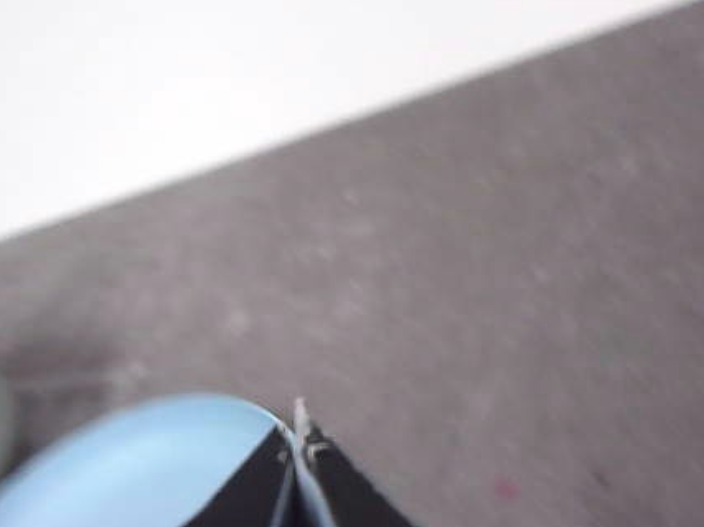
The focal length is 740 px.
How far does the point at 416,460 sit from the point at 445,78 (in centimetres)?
50.3

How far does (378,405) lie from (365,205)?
0.246 meters

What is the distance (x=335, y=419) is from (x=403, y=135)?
373mm

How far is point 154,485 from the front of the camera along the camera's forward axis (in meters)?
0.374

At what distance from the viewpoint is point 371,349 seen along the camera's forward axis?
1.386 feet

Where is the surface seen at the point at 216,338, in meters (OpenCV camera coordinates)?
(-0.091, 0.050, 0.491)

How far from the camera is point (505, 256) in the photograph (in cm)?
45.9

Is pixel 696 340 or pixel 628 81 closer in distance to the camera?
pixel 696 340

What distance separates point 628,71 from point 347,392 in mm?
401

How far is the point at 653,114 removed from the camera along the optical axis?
55.3cm

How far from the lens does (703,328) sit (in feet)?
1.153

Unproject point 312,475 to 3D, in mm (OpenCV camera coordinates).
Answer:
(-6, 31, 106)

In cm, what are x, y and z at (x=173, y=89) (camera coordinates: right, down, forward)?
(-18.3, -17.9, 76.2)

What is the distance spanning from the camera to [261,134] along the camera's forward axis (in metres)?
0.789

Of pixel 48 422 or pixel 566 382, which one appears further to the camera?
pixel 48 422

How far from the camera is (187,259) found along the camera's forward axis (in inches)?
24.43

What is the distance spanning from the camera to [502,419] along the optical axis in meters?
0.342

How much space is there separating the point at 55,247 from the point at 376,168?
355 mm

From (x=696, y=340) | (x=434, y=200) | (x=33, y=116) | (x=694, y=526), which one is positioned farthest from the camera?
(x=33, y=116)

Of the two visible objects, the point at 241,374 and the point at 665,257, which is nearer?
the point at 665,257

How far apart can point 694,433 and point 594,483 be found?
4.5cm

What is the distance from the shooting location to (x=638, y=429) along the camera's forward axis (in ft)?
1.027

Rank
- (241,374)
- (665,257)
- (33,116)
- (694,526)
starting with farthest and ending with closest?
(33,116) → (241,374) → (665,257) → (694,526)
